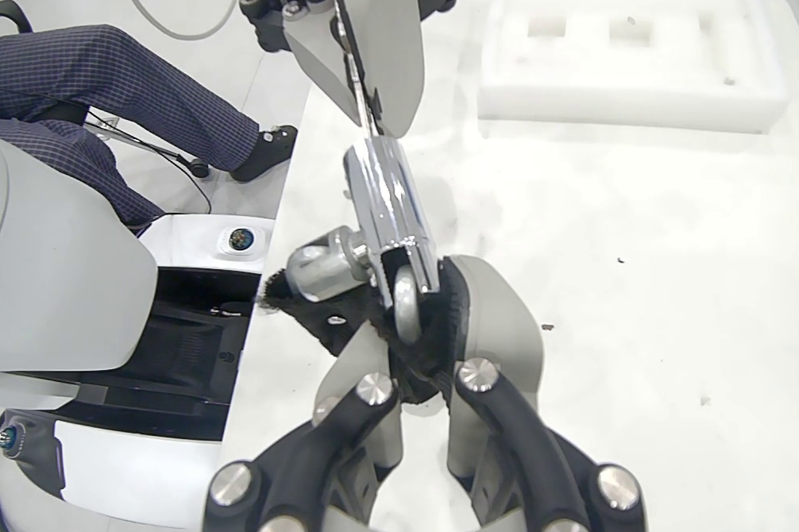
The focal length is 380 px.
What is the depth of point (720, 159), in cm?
36.3
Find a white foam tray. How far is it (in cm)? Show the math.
Position in the image: (596, 43)
Edge pixels: (485, 36), (777, 52)
Size in pixels = √((777 − 485)² + (52 − 36)²) = 292 px
Physical size ≈ 30.1 cm
Distance from the camera = focal length × physical size / size in pixels = 380 × 30.1 / 292 = 39.2 cm
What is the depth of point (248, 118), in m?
1.140
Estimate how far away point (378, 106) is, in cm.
12.5
